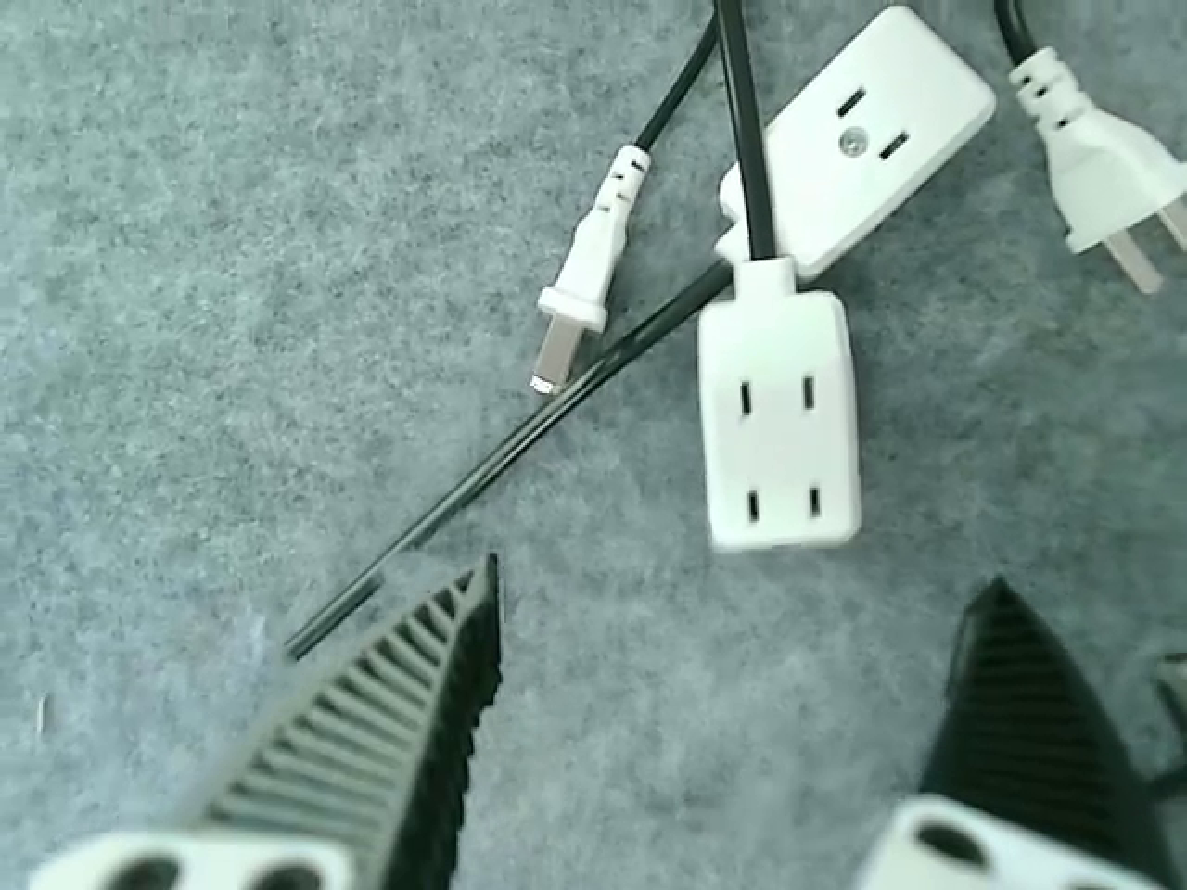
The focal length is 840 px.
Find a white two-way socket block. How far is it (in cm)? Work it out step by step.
Pixel: (779, 436)
Edges: (769, 262), (786, 544)
Size in the image = sqrt((786 - 769)**2 + (544 - 262)**2) = 283 px
Physical size ~ 5.6 cm
Depth = focal length * physical size / size in the image = 840 * 5.6 / 283 = 16.6 cm
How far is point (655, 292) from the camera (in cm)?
19.0
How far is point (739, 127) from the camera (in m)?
0.17
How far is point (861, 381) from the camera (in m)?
0.18
